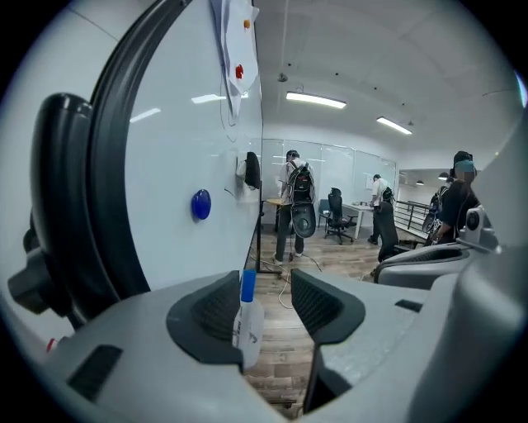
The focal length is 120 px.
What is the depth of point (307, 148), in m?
2.958
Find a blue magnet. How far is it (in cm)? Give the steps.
Position in the image: (200, 203)
Opposite edges: (200, 189), (200, 220)
Size in pixels = 220 - 189 = 31 px
Physical size: about 2.8 cm
Distance = focal length * physical size / size in pixels = 120 * 2.8 / 31 = 10.8 cm
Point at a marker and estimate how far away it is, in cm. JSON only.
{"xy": [247, 321], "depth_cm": 12.3}
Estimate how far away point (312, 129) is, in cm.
282.2
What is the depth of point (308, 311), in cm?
6.5
